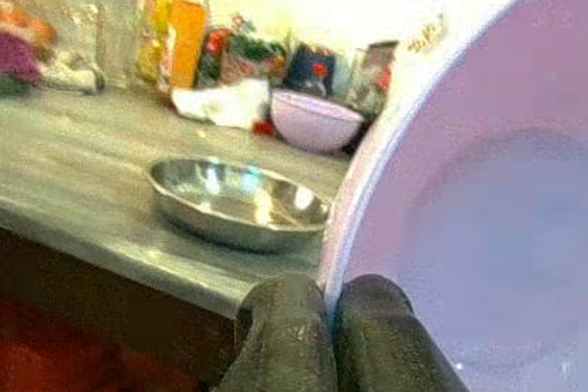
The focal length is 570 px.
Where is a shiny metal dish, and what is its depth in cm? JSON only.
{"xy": [248, 207], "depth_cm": 49.0}
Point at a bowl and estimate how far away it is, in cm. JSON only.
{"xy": [316, 126], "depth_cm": 80.2}
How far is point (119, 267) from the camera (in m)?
0.382
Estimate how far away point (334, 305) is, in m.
0.090
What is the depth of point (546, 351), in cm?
15.0
